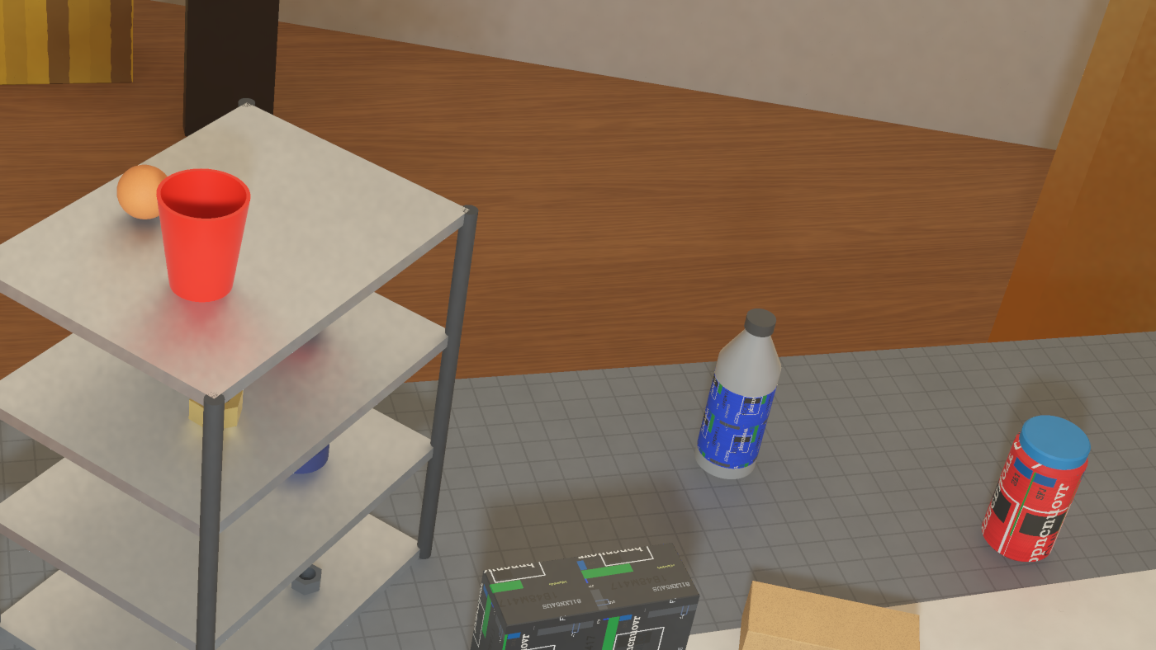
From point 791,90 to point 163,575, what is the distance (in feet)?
9.432

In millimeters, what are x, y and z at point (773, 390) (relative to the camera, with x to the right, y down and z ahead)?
(197, 66, 1880)

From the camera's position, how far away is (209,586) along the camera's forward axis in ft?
4.646

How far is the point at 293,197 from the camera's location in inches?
59.83

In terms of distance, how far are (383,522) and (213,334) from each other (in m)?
0.472

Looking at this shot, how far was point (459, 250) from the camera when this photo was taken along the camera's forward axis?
1561 millimetres

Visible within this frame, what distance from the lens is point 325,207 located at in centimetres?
151.5

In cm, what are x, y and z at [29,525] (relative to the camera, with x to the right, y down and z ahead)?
(-45.5, 16.7, 154.5)

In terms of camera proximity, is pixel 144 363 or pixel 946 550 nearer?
pixel 144 363

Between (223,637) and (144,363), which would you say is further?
(223,637)

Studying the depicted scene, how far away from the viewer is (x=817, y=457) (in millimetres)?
1985

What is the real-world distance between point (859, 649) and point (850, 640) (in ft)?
0.041

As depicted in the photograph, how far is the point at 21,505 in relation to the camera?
1563mm

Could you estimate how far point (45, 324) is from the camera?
10.581 feet

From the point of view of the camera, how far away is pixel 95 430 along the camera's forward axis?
1458 millimetres

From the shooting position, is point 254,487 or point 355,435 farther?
point 355,435

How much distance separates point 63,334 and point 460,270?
182.0cm
